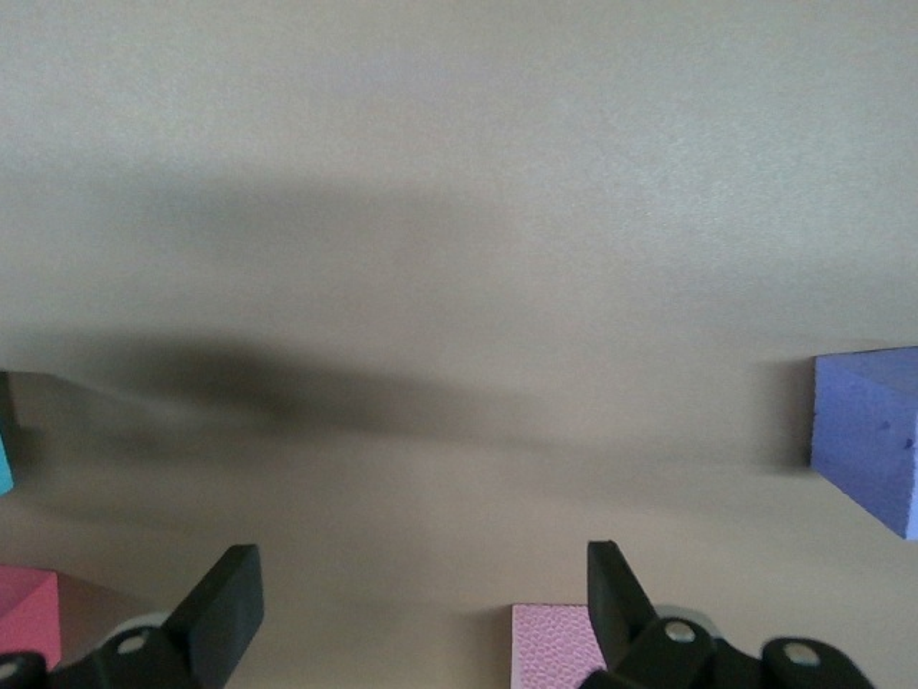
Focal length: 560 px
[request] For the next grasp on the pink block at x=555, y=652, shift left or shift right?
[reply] right
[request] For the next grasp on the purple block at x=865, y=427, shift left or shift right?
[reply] right
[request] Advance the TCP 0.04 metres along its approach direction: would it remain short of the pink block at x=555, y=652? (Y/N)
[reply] Y
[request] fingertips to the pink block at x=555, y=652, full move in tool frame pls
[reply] 5.7 centimetres to the right; 10.0 centimetres down; 9.3 centimetres forward
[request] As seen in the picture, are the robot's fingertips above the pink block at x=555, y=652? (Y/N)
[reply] Y
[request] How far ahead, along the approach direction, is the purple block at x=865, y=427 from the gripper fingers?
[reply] approx. 6.9 centimetres
